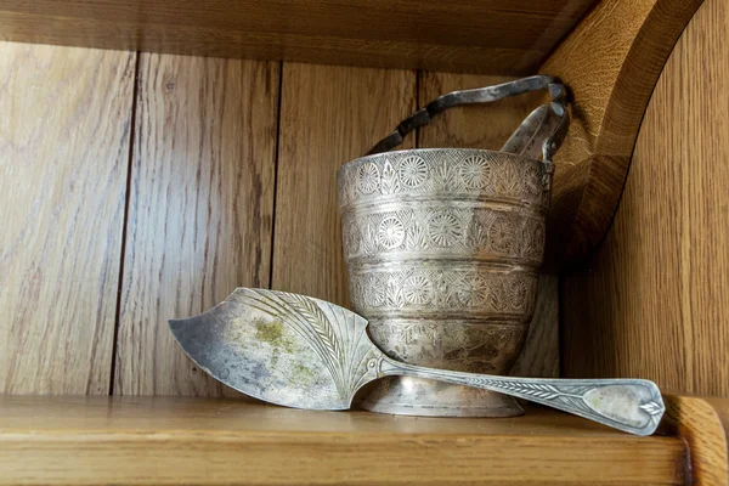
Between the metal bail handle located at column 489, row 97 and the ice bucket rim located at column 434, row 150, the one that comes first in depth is the ice bucket rim.
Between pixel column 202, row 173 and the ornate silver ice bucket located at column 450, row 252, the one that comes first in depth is the ornate silver ice bucket located at column 450, row 252.
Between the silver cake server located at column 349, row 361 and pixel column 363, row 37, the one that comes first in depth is the silver cake server located at column 349, row 361.
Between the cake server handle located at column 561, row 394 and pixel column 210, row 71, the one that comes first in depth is the cake server handle located at column 561, row 394.
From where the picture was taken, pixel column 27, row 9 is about 68.3 centimeters away.
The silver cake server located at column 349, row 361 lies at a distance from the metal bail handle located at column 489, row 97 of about 21.3 centimeters.
